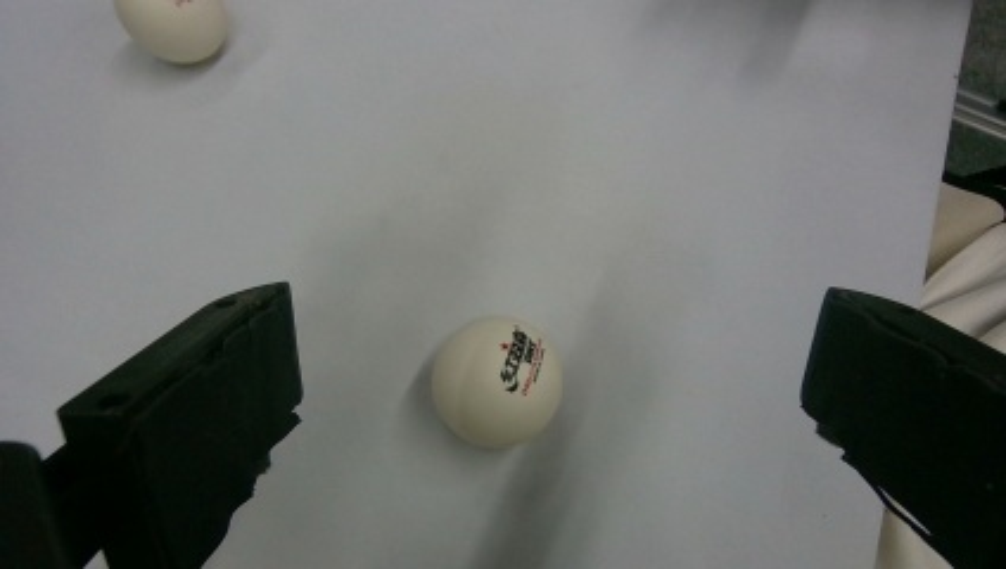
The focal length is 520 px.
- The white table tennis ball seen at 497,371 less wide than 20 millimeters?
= no
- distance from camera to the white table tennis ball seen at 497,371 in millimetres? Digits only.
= 143
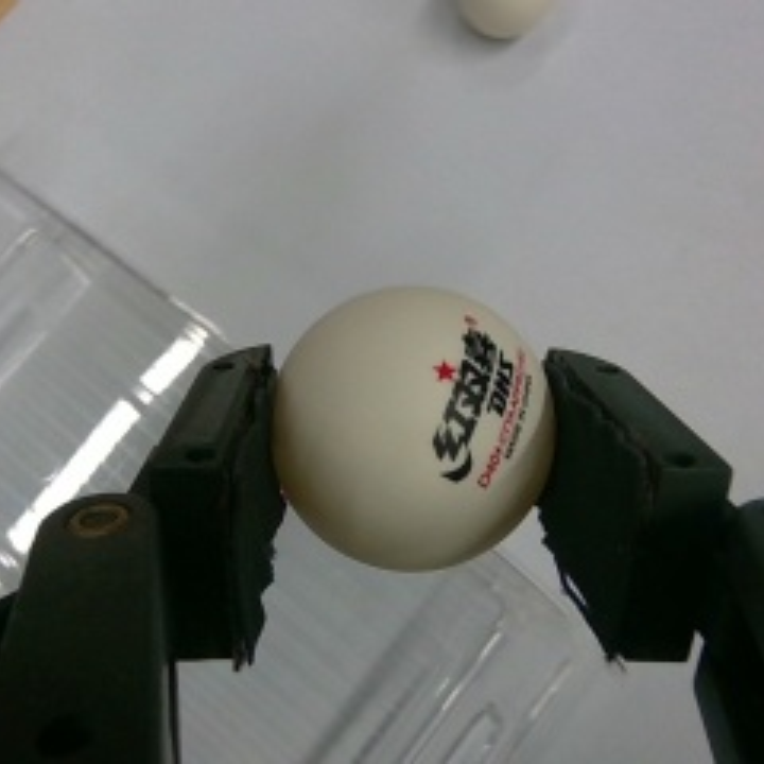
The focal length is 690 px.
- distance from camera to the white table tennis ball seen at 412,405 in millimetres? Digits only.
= 85
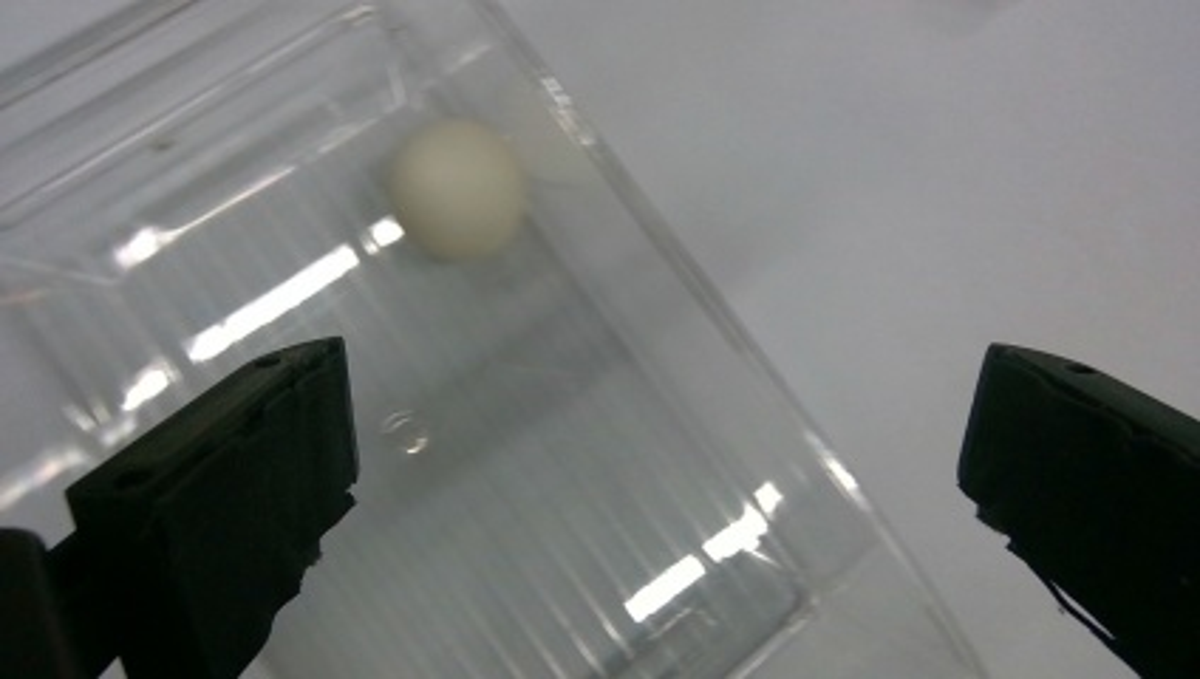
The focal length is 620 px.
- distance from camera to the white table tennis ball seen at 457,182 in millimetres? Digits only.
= 203
